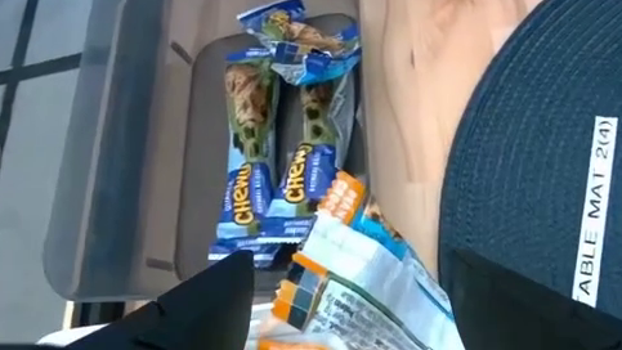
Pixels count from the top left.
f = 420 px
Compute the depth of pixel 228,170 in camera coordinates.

24.1 cm

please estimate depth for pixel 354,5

27.6 cm

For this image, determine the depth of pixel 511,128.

21.7 cm

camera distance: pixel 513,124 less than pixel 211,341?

no

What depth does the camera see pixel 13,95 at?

171.2 cm

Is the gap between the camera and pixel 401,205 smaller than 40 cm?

yes

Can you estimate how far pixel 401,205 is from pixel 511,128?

7.0 cm

